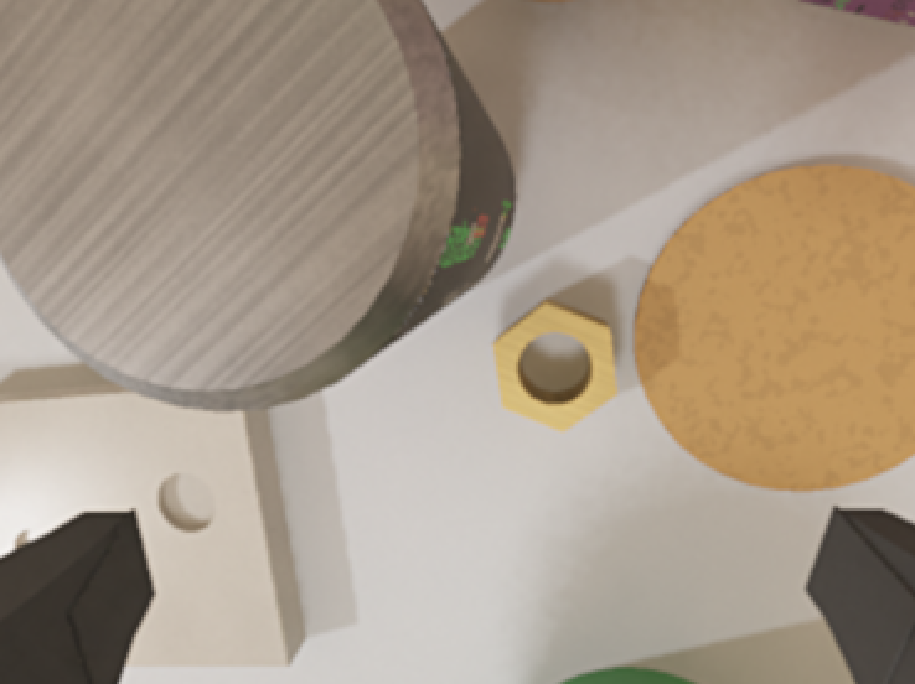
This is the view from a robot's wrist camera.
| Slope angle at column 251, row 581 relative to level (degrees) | 0° |
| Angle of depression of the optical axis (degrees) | 77° |
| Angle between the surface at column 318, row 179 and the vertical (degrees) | 90° |
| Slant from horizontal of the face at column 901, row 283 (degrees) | 0° |
